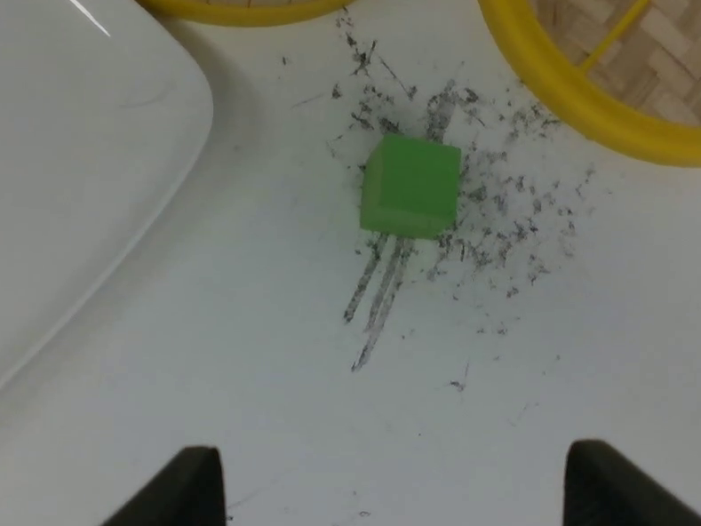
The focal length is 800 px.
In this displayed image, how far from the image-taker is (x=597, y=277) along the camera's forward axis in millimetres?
396

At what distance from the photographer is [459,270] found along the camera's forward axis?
0.380m

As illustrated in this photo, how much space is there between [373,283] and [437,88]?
107mm

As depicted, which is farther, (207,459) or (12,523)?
(12,523)

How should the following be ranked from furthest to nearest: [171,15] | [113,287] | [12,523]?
[171,15] > [113,287] > [12,523]

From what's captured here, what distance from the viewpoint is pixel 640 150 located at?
1.338 ft

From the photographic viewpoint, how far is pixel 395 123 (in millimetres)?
392

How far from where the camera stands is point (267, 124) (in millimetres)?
376

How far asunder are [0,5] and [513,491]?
309mm

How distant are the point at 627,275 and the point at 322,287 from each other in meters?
0.155

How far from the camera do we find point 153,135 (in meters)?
0.347

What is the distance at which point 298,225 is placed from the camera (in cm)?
36.7

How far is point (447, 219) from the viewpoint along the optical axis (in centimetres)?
34.8

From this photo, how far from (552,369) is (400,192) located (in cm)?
11.4

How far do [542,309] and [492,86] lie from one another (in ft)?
0.380

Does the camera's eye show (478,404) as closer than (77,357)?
No

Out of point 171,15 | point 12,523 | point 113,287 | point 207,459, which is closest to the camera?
point 207,459

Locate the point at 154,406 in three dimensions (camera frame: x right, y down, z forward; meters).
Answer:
(-0.081, 0.059, 0.331)

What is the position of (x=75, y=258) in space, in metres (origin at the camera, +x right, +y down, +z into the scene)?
(-0.113, -0.002, 0.333)

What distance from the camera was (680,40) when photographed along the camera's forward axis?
40.8 centimetres

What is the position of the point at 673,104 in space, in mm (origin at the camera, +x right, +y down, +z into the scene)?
(161, -79, 406)

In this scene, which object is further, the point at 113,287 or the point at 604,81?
the point at 604,81

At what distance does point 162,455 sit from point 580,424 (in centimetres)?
19.0
